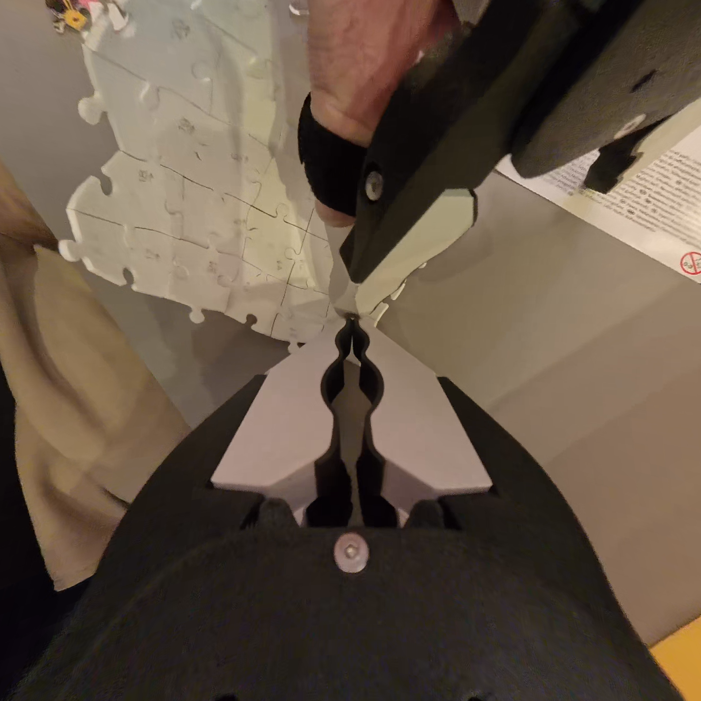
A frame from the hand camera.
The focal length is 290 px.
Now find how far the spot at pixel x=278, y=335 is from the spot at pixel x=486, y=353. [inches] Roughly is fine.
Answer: 4 in.
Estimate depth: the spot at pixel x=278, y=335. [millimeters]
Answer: 152 mm.
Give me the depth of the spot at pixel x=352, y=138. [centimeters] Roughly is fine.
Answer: 7 cm.
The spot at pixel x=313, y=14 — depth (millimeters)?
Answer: 60 mm.
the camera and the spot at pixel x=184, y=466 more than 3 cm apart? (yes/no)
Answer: Yes.
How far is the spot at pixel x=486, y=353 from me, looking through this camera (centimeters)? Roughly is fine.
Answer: 15 cm.
